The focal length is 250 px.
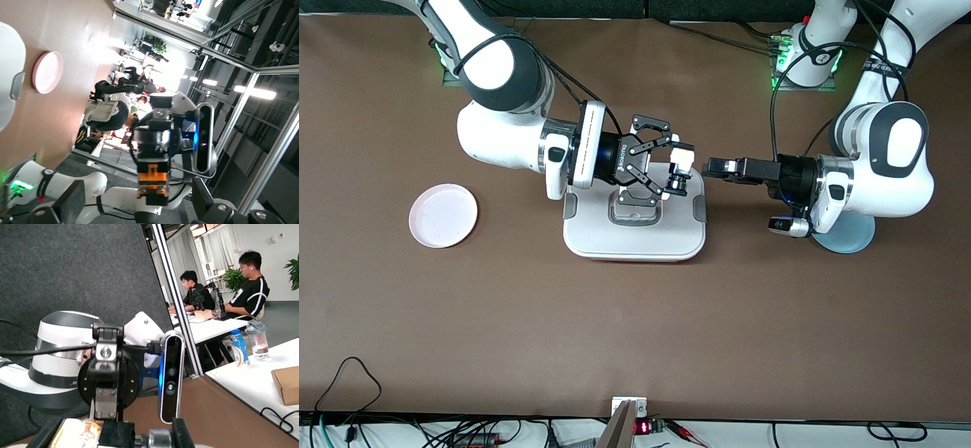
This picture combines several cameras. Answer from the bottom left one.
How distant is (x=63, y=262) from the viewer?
122.3 cm

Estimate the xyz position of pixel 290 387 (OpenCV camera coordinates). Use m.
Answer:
(0.491, 0.180, 0.891)

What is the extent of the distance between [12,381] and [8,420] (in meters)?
1.05

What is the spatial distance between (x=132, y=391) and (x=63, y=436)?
19.6cm

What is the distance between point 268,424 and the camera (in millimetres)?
826

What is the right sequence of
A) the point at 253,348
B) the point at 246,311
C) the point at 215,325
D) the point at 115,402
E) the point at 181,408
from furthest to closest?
the point at 246,311, the point at 215,325, the point at 253,348, the point at 181,408, the point at 115,402

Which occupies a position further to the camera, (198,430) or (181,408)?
(181,408)

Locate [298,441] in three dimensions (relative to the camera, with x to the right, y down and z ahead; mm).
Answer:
(422, 301, 724)

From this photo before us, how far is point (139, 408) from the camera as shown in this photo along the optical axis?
1180 mm

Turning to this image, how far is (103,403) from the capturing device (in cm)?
26.6

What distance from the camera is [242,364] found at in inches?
51.93

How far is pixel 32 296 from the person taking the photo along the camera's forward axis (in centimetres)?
120.4

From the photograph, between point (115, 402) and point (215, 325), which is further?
point (215, 325)

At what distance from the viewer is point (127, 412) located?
1.18 metres

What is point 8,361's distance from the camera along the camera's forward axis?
0.41m

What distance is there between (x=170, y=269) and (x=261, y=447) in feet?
2.81

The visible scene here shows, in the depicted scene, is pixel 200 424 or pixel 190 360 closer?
pixel 200 424

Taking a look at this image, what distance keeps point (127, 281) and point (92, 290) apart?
0.612 feet

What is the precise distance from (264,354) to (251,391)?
0.36m

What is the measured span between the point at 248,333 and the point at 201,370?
0.32 m

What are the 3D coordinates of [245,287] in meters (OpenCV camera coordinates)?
(1.110, -0.561, 2.956)

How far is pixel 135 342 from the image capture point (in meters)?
0.40

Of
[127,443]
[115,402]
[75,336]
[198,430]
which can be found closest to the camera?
[127,443]
